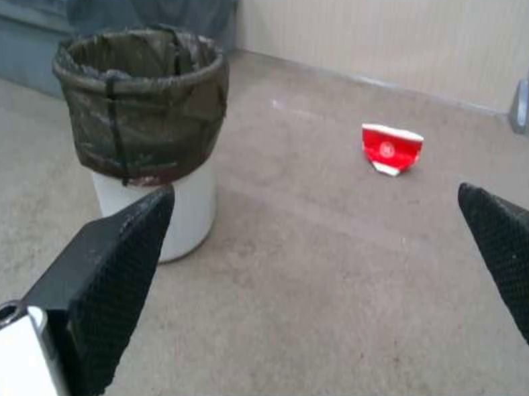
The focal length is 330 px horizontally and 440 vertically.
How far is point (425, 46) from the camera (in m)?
1.253
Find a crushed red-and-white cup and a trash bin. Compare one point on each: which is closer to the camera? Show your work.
Crushed red-and-white cup: pixel (392, 148), depth ≈ 81.9 cm
Trash bin: pixel (146, 132), depth ≈ 40.4 cm
Depths: 40.4 < 81.9
Answer: trash bin
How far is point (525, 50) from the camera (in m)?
1.124
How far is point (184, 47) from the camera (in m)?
0.567
